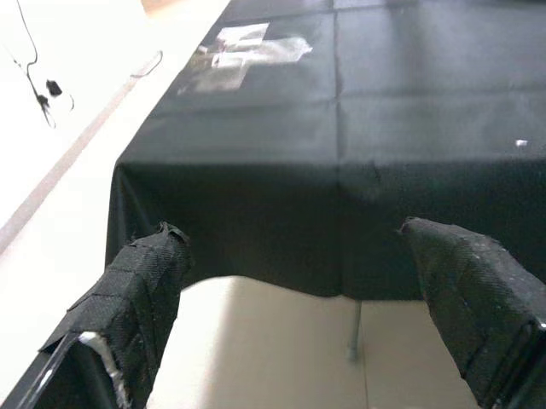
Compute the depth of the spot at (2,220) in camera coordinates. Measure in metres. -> 1.251 metres.
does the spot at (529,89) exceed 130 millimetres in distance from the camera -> Yes.
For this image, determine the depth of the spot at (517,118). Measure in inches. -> 9.2 inches.
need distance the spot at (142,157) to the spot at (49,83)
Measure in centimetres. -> 152.4 centimetres.
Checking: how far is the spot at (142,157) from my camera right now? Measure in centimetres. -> 26.9 centimetres.
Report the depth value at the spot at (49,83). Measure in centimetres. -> 144.4 centimetres.
